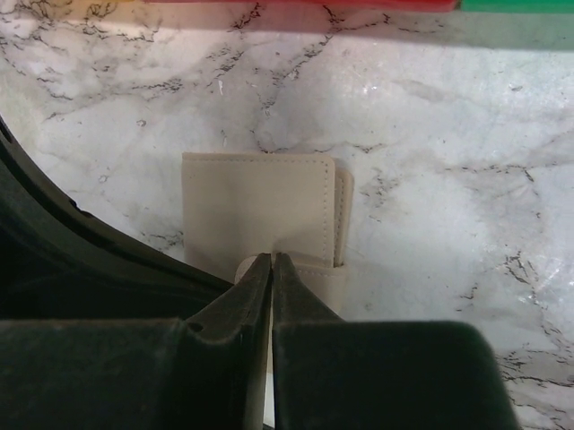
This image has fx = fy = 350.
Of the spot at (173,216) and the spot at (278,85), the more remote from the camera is the spot at (173,216).
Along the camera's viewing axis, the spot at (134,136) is 18.7 centimeters out.
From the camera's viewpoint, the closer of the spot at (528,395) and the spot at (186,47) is the spot at (528,395).
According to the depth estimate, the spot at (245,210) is 15.4 centimeters from the camera.
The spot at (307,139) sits 15.4 centimeters from the camera.
